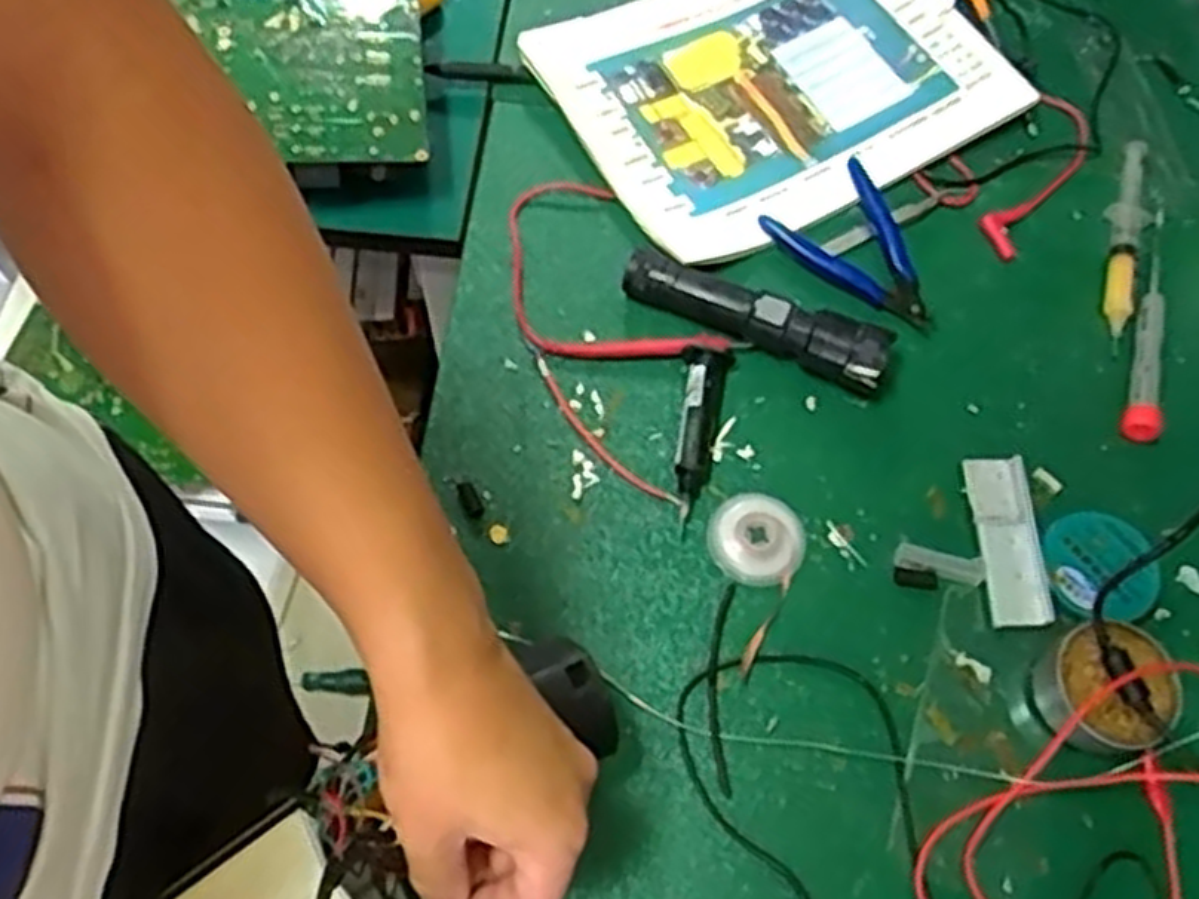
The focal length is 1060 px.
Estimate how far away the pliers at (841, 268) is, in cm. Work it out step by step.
Opposite edges: (759, 217), (925, 328)
Actual span parallel to the image plane ≈ 12.6 cm
Apparent span = √((925 - 759)² + (328 - 217)²) = 200 px
Depth = focal length × actual span / apparent span = 1060 × 12.6 / 200 = 66.8 cm
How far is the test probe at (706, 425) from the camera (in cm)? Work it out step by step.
Opposite edges: (703, 349), (685, 524)
Actual span parallel to the image plane ≈ 10.0 cm
Apparent span = √((703 - 685)² + (524 - 349)²) = 176 px
Depth = focal length × actual span / apparent span = 1060 × 10.0 / 176 = 60.2 cm
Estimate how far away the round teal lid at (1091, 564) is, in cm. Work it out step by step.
Opposite edges: (1046, 568), (1160, 568)
Actual span parallel to the image plane ≈ 6.2 cm
Apparent span = 1160 - 1046 = 114 px
Depth = focal length × actual span / apparent span = 1060 × 6.2 / 114 = 57.6 cm
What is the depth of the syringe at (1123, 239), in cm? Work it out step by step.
Opposite edges: (1131, 141), (1119, 338)
Actual span parallel to the image plane ≈ 12.6 cm
Apparent span = √((1131 - 1119)² + (338 - 141)²) = 197 px
Depth = focal length × actual span / apparent span = 1060 × 12.6 / 197 = 67.8 cm
